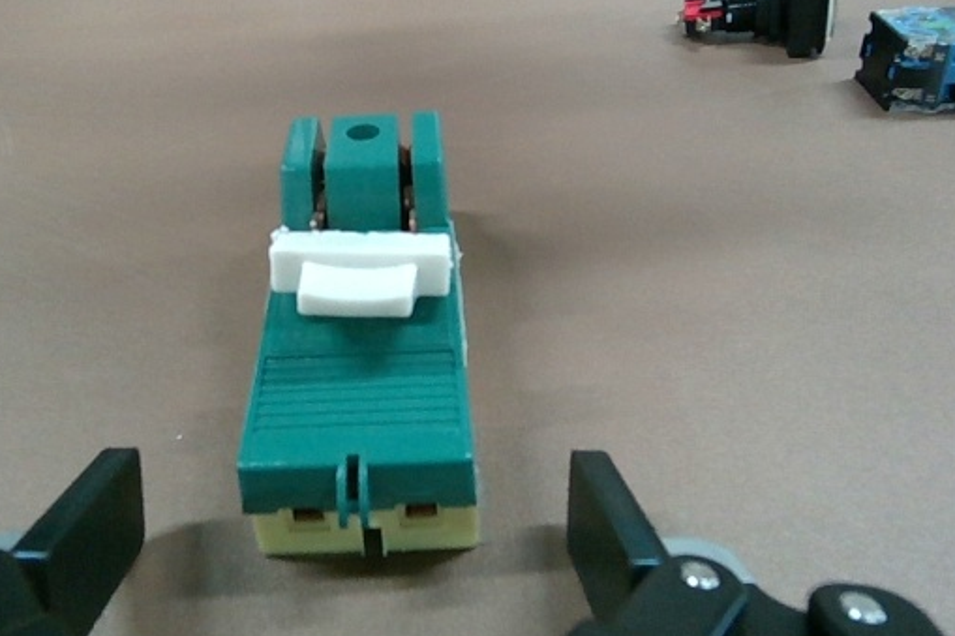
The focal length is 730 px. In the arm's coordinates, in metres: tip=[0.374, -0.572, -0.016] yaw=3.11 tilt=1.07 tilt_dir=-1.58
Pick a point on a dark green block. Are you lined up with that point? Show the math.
Dark green block: pixel (357, 359)
Going straight down, the gripper lands at: (354, 493)
Gap right in the picture ≈ 0.004 m
Gap up in the picture ≈ 0.004 m
Picture right, in the arm's axes = (cos(yaw), sin(yaw)) = (cos(3.11), sin(3.11)) = (-1.000, 0.032)
Picture up, in the arm's axes = (-sin(yaw), cos(yaw)) = (-0.032, -1.000)
Move = gap right × picture right + gap up × picture up = 0.004 × (-1.000, 0.032) + 0.004 × (-0.032, -1.000) = (-0.004, -0.004) m
Target = tip + move = (0.374, -0.572) + (-0.004, -0.004) = (0.370, -0.576) m
Length of the move = √((-0.004)² + (-0.004)²) = 0.006 m
Lined up (within 0.02 m)? 0.006 < 0.02, so yes
